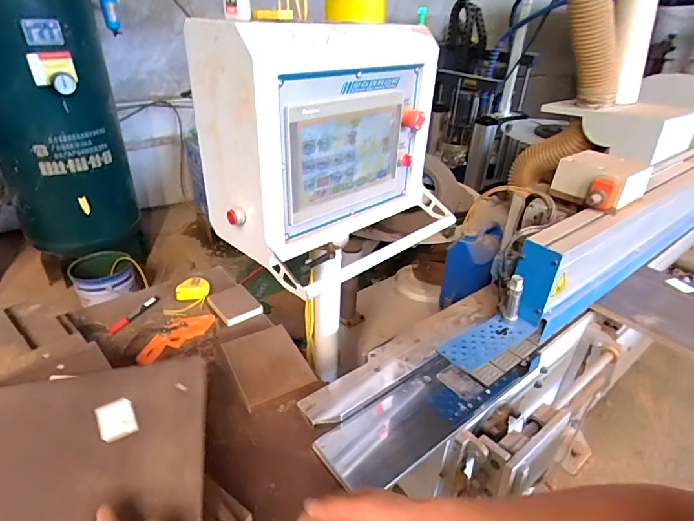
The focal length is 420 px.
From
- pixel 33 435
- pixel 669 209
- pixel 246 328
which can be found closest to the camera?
pixel 33 435

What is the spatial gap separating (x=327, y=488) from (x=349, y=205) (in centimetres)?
47.9

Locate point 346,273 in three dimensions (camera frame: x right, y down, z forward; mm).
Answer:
(-1, 22, 735)

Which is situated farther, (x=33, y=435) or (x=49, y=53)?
(x=49, y=53)

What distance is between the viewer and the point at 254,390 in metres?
0.81

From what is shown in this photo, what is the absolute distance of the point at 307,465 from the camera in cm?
68.2

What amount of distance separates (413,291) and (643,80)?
1.18m

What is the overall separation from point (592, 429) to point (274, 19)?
198.6cm

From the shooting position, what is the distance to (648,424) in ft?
5.99

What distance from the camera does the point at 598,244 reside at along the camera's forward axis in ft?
3.07

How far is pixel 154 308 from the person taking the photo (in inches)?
39.71

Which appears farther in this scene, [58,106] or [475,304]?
[58,106]

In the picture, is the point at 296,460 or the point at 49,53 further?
the point at 49,53

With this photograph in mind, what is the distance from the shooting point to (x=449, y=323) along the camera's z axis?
0.97 m

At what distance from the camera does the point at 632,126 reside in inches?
50.02

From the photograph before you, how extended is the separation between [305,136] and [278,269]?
0.704ft

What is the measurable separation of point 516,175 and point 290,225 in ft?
3.62

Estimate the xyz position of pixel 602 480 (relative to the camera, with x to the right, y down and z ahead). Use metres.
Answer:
(0.869, 0.748, 1.425)

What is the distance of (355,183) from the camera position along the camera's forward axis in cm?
78.1

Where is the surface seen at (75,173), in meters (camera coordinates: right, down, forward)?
(-1.430, -0.459, 2.211)

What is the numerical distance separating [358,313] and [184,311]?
650 millimetres

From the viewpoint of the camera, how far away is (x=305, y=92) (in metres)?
0.62

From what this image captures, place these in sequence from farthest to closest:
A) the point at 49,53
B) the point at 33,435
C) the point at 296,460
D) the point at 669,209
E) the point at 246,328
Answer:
the point at 49,53 > the point at 669,209 > the point at 246,328 > the point at 296,460 > the point at 33,435
